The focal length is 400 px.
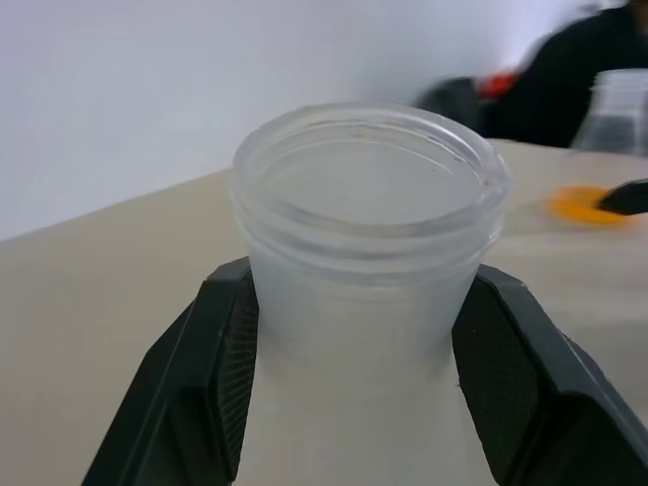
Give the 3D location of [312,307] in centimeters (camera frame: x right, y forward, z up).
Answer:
(-0.2, 6.8, -1.1)

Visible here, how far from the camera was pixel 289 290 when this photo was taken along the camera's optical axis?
0.069 metres

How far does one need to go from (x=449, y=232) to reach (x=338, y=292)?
0.019 metres

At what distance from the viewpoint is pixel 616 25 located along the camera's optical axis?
835 mm

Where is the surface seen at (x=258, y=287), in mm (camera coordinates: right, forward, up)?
(-12, 76, -8)

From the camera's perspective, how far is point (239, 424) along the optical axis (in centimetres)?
7.0

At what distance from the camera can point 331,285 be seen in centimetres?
6.3

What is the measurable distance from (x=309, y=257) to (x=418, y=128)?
0.131 feet

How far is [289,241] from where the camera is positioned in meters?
0.062

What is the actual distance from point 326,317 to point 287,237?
0.016 metres

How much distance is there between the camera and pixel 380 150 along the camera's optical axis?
3.28 inches

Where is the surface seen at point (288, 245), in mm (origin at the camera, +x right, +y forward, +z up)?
(-6, 62, 0)

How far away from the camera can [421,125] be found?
0.271 ft

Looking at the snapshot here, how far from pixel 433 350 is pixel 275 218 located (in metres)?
0.044

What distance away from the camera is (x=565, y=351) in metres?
0.061

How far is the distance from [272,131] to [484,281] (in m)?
0.050

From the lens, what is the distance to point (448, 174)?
0.251 ft

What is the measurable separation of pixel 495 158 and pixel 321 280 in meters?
0.041
